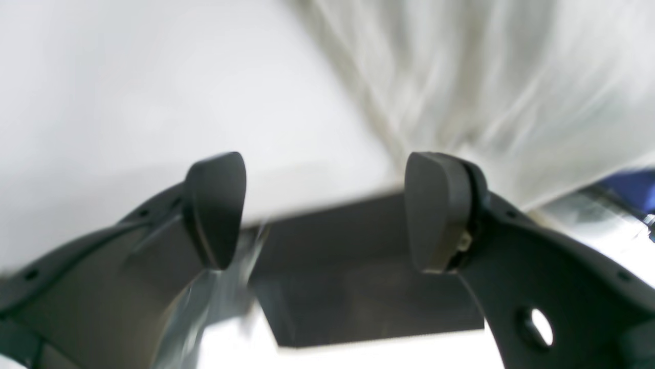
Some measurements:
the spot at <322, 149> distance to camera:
148 mm
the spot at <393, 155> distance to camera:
146 mm
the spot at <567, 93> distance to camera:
127 mm
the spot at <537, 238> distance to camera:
62 mm
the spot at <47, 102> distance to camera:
151 mm
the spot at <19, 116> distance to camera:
155 mm
